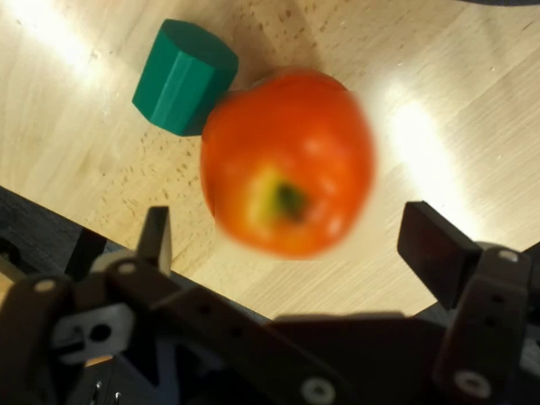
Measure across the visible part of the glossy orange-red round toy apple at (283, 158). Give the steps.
Physical size ≈ 7.0 cm
Edge pixels: (254, 88), (323, 250)
Size in pixels = √((323 - 254)² + (250 - 88)²) = 176 px
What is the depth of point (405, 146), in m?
0.246
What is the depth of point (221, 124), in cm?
16.7
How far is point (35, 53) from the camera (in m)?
0.228
